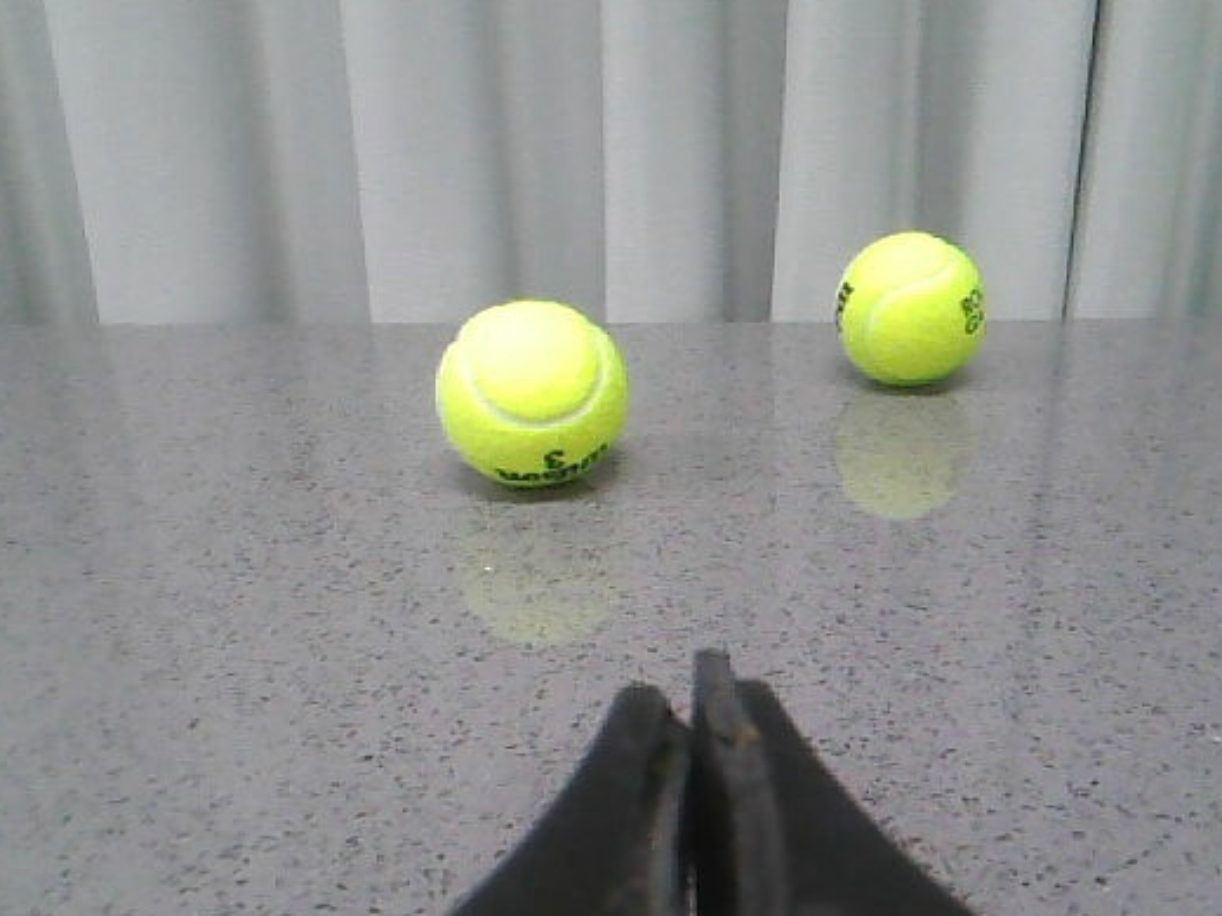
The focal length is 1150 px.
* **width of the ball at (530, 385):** 7 centimeters.
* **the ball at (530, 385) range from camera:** 40 centimeters.
